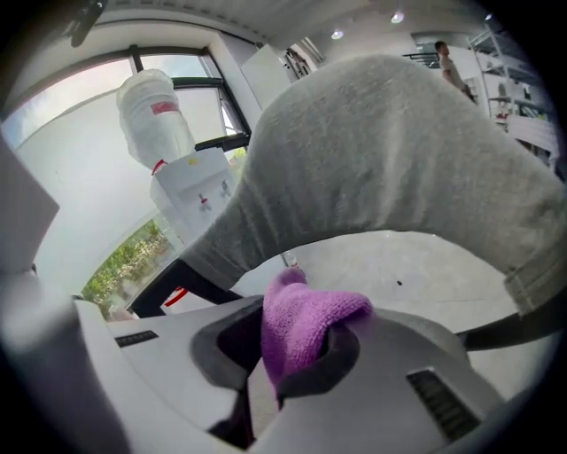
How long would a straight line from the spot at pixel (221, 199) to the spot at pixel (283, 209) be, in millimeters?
381 millimeters or so.
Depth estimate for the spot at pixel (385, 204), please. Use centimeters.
Estimated at 16.5 centimeters.
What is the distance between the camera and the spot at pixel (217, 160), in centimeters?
48.8 centimeters or so.
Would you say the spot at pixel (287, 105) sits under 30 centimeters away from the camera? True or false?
True.
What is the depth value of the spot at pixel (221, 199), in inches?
20.1 inches, roughly.
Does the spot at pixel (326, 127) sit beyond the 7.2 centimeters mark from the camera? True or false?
True.
